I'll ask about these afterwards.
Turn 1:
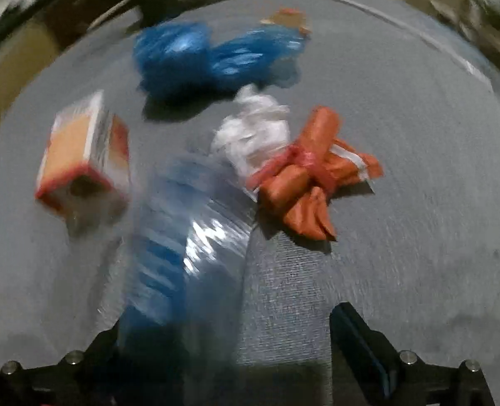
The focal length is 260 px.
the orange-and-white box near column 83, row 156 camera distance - 12 centimeters.
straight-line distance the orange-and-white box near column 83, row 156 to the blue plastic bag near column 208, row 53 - 11 centimeters.
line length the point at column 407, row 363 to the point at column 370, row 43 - 29 centimeters.
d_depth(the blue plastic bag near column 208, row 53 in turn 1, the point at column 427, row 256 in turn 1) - 4 centimeters.
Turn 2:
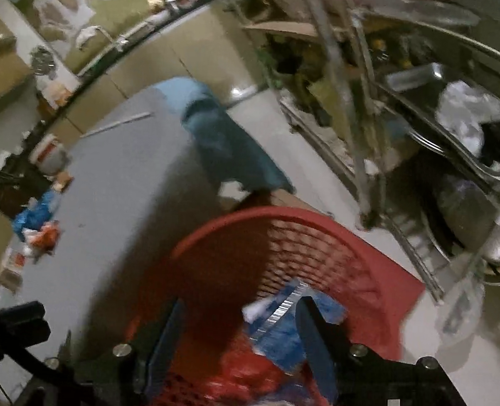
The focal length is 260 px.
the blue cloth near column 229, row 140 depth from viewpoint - 38 centimeters.
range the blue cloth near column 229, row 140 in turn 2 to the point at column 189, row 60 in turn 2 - 134 centimeters.
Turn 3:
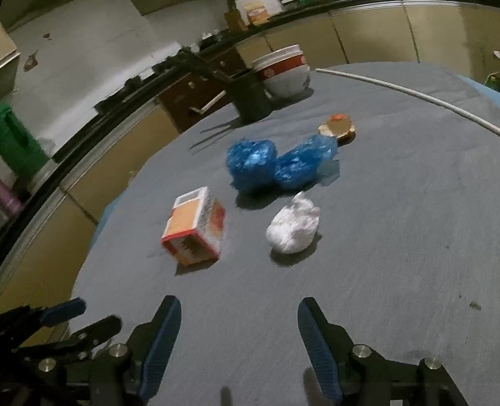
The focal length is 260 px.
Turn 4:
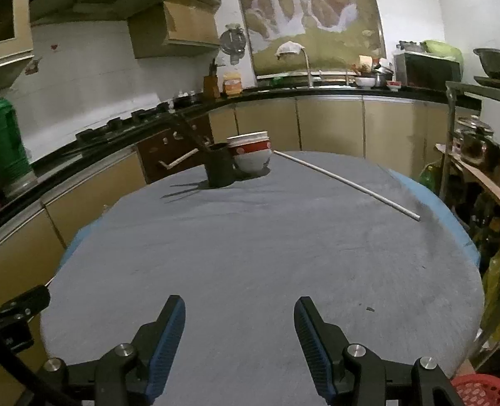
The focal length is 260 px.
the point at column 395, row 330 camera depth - 23 centimeters.
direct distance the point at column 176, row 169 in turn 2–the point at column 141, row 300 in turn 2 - 14 centimeters.
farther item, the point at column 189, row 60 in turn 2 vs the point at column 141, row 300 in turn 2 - The point at column 189, row 60 in turn 2.
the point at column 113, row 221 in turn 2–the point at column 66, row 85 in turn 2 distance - 228 centimeters.
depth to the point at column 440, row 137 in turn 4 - 126 centimeters.
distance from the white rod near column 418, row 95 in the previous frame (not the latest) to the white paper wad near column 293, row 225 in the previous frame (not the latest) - 34 centimeters.
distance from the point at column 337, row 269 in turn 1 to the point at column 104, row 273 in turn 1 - 13 centimeters.
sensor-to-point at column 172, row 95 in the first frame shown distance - 18 centimeters.
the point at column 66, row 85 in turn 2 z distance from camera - 163 centimeters.
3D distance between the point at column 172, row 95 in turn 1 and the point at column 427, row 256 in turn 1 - 21 centimeters.
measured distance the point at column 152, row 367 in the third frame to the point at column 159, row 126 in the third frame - 83 centimeters.
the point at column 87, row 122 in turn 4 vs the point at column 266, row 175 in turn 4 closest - The point at column 266, row 175 in turn 4.
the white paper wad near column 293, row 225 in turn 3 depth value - 21 centimeters.
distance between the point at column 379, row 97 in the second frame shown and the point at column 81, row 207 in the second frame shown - 54 centimeters.
